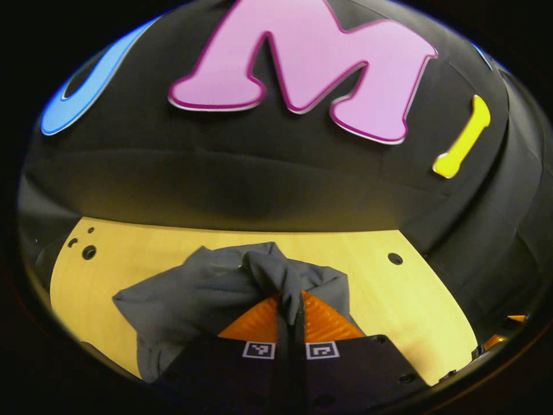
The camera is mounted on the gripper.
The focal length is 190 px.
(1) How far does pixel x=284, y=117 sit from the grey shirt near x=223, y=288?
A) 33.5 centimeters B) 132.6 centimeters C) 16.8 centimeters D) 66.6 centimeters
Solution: A
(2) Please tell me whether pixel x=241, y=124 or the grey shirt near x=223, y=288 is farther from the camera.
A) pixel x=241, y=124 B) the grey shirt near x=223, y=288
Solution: B
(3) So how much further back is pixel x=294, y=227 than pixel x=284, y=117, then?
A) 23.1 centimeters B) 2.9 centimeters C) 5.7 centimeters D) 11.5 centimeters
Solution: A
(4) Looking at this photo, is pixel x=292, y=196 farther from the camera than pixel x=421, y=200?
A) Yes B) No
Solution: B
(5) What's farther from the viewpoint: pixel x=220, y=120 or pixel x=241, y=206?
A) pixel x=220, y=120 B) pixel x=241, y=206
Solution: B
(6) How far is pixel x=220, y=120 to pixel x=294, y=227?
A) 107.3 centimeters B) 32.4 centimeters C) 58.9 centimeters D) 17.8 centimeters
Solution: B
